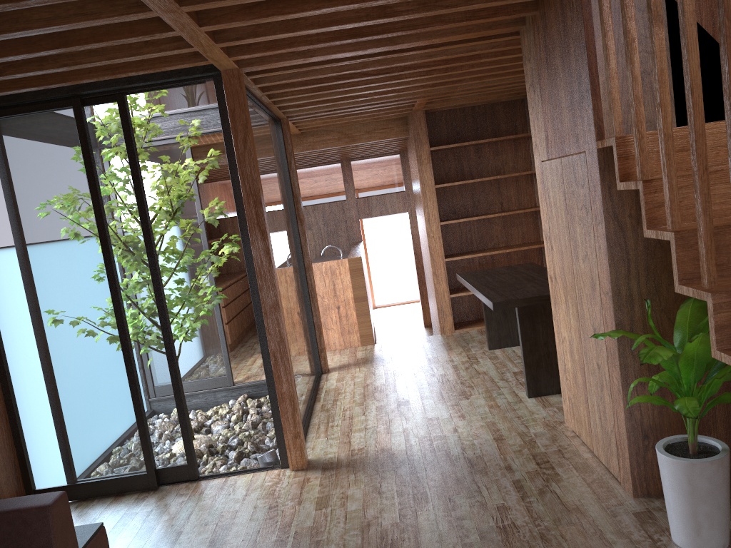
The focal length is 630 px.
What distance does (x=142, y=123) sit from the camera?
445 cm

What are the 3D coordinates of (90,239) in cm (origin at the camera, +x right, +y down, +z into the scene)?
(-160, -21, 355)

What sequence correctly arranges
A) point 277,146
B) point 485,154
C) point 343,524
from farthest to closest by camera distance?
1. point 485,154
2. point 277,146
3. point 343,524

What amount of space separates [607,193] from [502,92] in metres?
3.60

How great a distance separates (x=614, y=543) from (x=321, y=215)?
6.90 meters

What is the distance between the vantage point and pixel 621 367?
2775 mm

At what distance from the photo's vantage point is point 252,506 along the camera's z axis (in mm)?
3328

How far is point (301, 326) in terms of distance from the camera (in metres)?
5.04

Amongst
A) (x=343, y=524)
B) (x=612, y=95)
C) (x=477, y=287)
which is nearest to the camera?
(x=612, y=95)

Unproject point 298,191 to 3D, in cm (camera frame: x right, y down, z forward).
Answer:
(-68, -76, 558)

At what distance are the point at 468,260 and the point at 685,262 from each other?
4794mm

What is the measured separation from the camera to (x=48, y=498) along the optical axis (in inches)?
103

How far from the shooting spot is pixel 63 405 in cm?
367

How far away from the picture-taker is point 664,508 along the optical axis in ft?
8.94

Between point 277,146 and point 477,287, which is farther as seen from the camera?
point 277,146

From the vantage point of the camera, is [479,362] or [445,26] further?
[479,362]

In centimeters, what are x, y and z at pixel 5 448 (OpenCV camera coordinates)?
(-210, 97, 359)

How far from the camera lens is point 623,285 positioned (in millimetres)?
2730

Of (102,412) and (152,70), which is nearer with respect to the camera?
(152,70)

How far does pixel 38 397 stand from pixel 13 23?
2.19 meters

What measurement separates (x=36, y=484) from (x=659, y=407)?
11.3 feet

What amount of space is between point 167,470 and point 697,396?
9.52ft

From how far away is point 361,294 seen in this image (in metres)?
6.56
